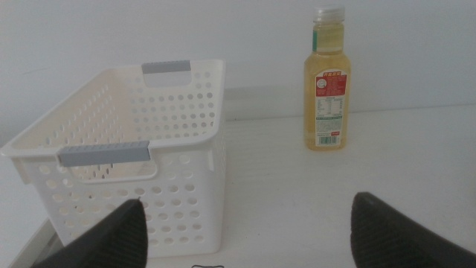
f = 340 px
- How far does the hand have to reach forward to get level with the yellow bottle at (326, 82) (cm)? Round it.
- 34 cm
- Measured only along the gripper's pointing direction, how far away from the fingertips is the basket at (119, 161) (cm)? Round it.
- 15 cm
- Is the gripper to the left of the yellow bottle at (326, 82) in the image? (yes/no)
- Yes
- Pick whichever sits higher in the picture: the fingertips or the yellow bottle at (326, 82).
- The yellow bottle at (326, 82)
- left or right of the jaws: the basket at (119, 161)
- Left
